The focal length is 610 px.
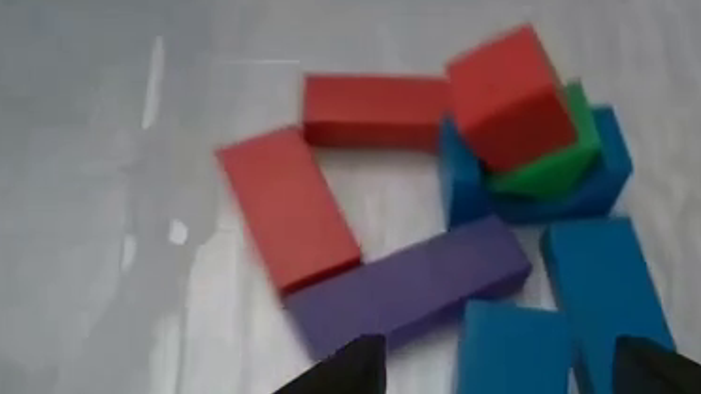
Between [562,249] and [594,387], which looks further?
[562,249]

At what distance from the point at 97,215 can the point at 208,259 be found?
0.044m

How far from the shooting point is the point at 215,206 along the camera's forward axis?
0.742 feet

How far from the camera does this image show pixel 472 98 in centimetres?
18.3

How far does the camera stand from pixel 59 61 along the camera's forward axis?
0.890ft

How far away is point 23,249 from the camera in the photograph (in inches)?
8.62

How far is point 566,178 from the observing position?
192 mm

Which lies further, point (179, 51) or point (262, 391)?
point (179, 51)

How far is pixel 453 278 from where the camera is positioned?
0.187 meters

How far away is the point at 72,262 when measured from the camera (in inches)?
8.47

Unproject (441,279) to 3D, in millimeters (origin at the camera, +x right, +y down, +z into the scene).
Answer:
(29, 26, 187)

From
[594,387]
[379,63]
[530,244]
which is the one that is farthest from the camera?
[379,63]

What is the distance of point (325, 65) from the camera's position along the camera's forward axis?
0.872ft

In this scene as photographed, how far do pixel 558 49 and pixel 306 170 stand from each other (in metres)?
0.132

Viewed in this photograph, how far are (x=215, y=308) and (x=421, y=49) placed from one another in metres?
0.141

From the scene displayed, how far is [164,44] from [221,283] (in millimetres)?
119

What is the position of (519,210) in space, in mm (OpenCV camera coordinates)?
(57, 4, 201)

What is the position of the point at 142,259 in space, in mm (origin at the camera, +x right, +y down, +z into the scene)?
(-69, 22, 214)

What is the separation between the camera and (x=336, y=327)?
0.181 meters

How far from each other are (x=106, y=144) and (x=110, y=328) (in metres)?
0.077

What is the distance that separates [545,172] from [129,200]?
145mm

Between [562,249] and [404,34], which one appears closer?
[562,249]

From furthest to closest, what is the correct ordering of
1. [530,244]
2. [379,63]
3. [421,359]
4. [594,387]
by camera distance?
[379,63], [530,244], [421,359], [594,387]
